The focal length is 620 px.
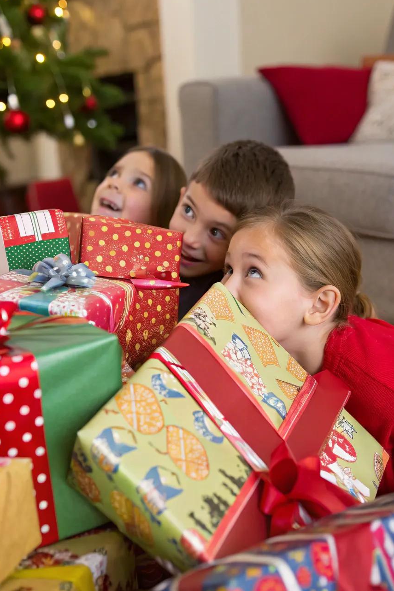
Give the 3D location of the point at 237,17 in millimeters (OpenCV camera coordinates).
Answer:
(185, -1278, 2823)

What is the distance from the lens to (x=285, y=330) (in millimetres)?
1000

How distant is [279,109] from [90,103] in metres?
0.91

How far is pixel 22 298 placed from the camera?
80 cm

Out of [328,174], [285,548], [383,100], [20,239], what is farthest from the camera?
[383,100]

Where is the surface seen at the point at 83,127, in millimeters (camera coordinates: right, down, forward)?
(-512, -758, 2766)

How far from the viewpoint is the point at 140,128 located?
139 inches

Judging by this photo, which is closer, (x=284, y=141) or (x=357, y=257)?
(x=357, y=257)

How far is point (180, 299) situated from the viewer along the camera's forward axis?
1258 mm

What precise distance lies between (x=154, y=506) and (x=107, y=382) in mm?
151

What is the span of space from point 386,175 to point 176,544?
125 cm

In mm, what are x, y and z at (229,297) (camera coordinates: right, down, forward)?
(45, 2, 859)

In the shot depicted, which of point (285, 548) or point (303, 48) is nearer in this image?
point (285, 548)

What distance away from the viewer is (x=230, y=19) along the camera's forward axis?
281 cm

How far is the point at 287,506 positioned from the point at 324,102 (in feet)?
5.75

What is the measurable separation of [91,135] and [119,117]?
3.54ft

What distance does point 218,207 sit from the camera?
4.04 feet

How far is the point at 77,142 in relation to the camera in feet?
9.17

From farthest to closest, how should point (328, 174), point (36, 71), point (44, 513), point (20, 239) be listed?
1. point (36, 71)
2. point (328, 174)
3. point (20, 239)
4. point (44, 513)

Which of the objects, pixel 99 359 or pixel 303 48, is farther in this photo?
pixel 303 48

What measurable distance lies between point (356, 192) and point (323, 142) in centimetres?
57

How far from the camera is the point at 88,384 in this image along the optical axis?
0.66m

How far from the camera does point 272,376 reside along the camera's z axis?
82cm
